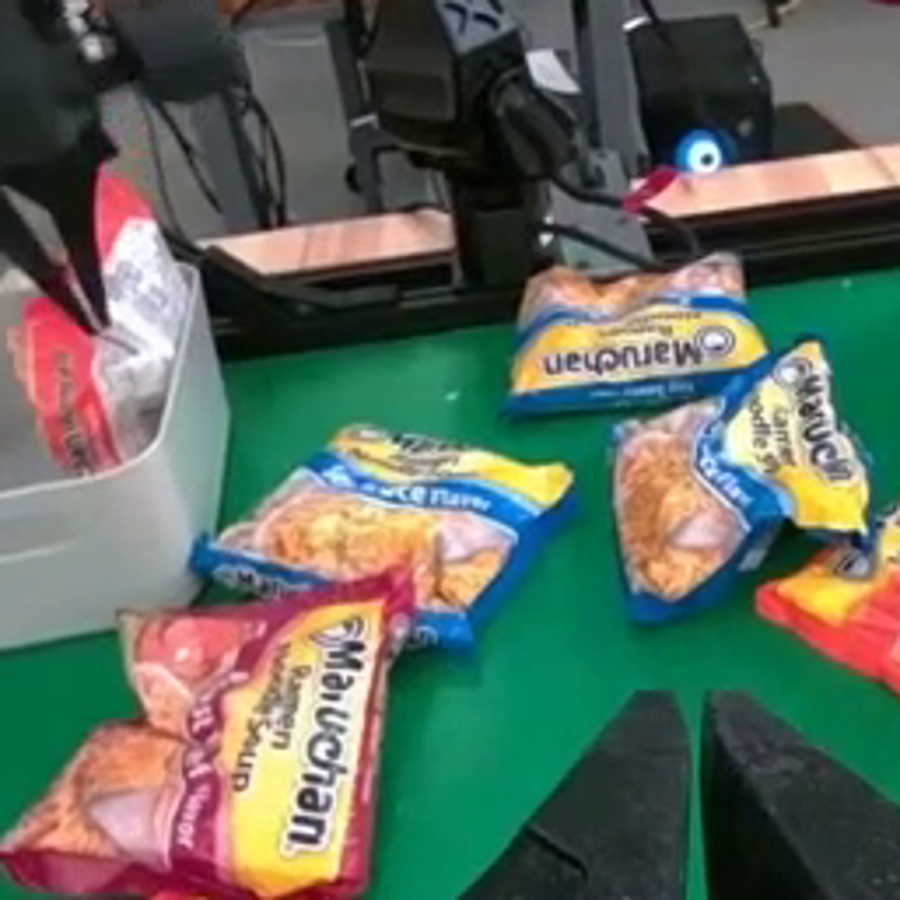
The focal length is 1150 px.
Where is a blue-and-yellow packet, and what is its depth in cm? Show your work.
Pixel: (744, 460)
Edge pixels: (618, 529), (848, 434)
Apparent span = √((848 − 618)² + (529 − 434)²) = 249 px
Actual span ≈ 10.1 cm
Distance from the camera = focal length × actual span / apparent span = 1150 × 10.1 / 249 = 46.6 cm
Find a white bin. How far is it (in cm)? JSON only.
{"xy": [5, 548], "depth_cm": 44.0}
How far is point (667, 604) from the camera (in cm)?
44.0
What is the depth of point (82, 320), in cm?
45.4
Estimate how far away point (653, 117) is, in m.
2.133
